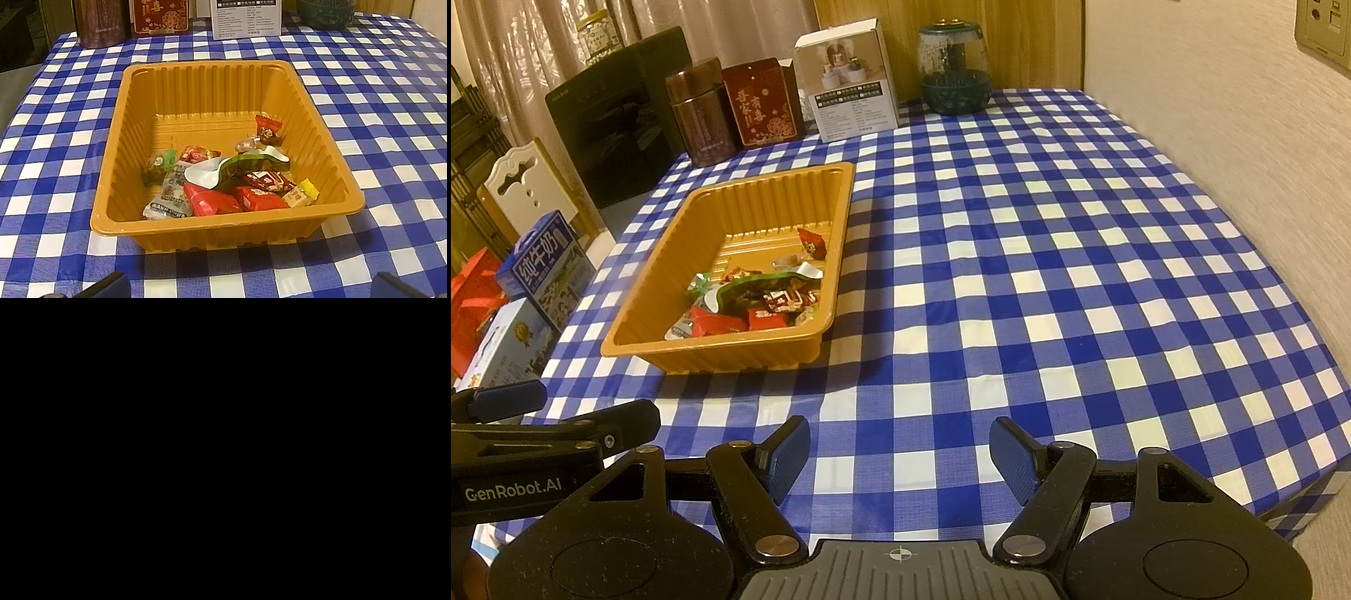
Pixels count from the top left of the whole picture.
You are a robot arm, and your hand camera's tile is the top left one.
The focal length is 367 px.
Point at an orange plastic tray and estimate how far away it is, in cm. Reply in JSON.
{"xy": [212, 86], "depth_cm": 45.7}
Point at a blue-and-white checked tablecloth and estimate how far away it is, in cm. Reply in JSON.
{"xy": [433, 150], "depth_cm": 43.0}
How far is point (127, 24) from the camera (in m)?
0.633
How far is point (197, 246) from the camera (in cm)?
31.4
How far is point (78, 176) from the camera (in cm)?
37.6
